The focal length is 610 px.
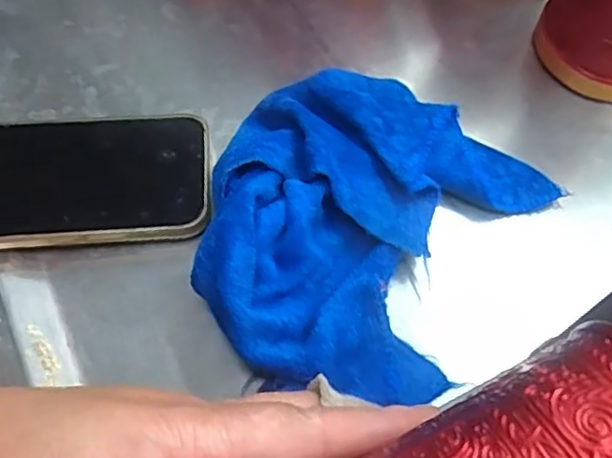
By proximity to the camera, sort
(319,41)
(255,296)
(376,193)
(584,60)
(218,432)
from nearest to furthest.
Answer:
(218,432) < (255,296) < (376,193) < (584,60) < (319,41)

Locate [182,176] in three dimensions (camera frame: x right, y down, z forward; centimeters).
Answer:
(-6.5, -2.8, 32.3)

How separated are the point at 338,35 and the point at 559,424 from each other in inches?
12.02

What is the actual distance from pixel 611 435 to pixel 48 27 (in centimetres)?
39.4

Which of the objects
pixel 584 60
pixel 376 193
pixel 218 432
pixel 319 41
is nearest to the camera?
pixel 218 432

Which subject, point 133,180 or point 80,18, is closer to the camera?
point 133,180

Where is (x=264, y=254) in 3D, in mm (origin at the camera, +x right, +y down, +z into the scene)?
(-19, 12, 282)

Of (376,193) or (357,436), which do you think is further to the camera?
(376,193)

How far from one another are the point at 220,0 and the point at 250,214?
21.1 centimetres

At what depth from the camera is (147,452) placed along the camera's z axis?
0.508 ft

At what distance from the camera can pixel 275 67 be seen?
0.381 m

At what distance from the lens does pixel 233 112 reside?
1.191 ft

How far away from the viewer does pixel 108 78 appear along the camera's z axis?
37.6 cm

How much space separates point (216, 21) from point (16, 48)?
0.418 ft

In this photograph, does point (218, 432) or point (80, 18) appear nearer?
point (218, 432)

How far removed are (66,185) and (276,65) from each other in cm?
14.8

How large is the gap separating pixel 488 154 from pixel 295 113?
0.112 m

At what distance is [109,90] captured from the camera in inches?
14.64

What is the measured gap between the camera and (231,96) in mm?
370

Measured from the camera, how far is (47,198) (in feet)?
1.012

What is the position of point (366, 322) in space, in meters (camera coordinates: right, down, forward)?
(0.027, 0.042, 0.278)

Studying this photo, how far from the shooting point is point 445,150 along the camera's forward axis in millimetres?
326

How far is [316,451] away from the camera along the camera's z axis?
17.2 centimetres
